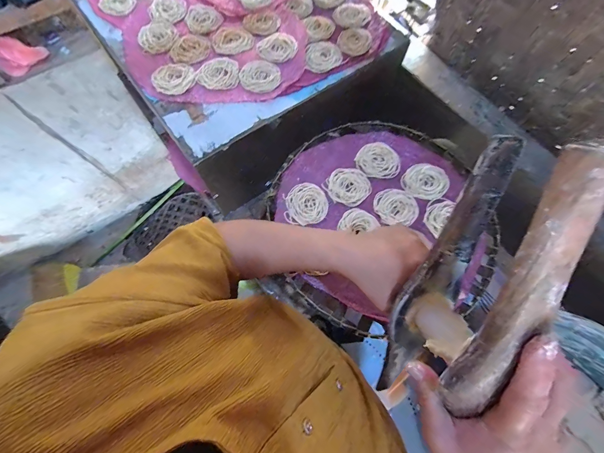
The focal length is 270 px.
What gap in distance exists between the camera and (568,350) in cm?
50.9

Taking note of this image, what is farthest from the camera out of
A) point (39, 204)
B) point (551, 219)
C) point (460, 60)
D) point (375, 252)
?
point (39, 204)

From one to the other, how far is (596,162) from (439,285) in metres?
0.150

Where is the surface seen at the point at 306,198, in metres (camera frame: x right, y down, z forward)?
(0.007, -0.048, 0.463)

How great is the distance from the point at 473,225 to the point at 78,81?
44.64 inches

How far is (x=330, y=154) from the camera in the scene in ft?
1.647

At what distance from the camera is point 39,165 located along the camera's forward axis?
3.137 feet

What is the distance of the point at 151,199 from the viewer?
4.853ft

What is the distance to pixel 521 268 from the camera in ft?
0.457

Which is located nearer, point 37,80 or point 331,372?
point 331,372

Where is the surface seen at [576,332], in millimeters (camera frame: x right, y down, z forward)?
(490, 190, 481)

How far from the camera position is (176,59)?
52.1 cm

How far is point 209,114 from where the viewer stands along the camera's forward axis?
485mm

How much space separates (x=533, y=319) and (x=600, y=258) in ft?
2.364

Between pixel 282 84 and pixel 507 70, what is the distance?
54.9 centimetres

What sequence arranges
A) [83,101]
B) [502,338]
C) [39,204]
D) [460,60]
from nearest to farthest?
1. [502,338]
2. [460,60]
3. [83,101]
4. [39,204]

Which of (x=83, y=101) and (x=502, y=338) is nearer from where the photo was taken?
(x=502, y=338)

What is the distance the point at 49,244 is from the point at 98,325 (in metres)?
1.504

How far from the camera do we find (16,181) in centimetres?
94.9

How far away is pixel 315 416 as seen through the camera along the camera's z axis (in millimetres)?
237

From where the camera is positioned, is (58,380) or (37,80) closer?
(58,380)

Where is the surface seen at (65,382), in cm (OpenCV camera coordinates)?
(-13.9, 9.1, 15.8)

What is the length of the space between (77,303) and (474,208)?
0.292 metres
